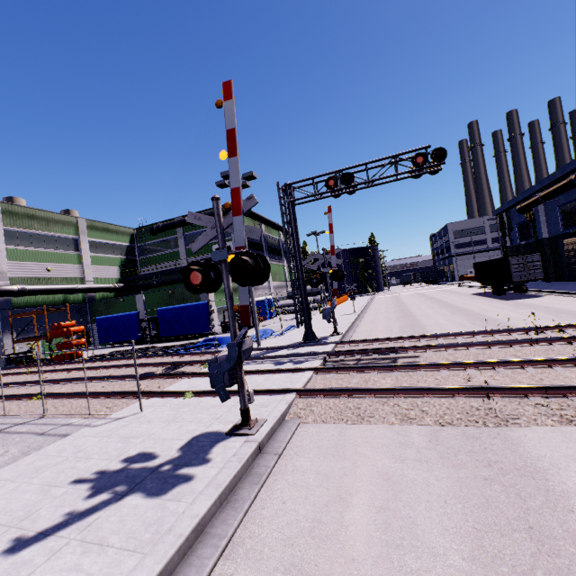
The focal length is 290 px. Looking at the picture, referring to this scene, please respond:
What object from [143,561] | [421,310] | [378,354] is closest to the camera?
[143,561]

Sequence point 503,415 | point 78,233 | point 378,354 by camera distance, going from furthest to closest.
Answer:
1. point 78,233
2. point 378,354
3. point 503,415

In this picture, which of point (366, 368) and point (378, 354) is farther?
point (378, 354)

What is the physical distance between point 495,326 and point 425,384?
9466mm

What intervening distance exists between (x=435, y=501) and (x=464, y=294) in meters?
35.8

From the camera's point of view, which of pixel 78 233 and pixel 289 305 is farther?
pixel 289 305

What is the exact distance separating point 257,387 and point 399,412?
4362 mm

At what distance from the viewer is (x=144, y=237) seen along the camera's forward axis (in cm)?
3966

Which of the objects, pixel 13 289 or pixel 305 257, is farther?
pixel 305 257

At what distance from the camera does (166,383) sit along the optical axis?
1128cm

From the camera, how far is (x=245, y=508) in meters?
4.18

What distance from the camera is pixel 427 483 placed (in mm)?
4250

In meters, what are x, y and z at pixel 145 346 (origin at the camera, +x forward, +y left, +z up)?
(24.19, 11.98, -4.95)

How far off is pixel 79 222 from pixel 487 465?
1613 inches

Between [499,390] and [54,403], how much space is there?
1400 centimetres

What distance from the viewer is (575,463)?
13.9 feet

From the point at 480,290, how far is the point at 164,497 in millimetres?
42843

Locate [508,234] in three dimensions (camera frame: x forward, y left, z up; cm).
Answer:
(4059, -3114, 755)

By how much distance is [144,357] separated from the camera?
58.7 feet

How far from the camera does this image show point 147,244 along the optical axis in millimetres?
40406

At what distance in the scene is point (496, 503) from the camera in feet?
12.2

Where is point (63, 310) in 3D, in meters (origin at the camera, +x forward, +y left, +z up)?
(24.52, 19.11, -1.88)

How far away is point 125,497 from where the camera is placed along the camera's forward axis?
14.8ft
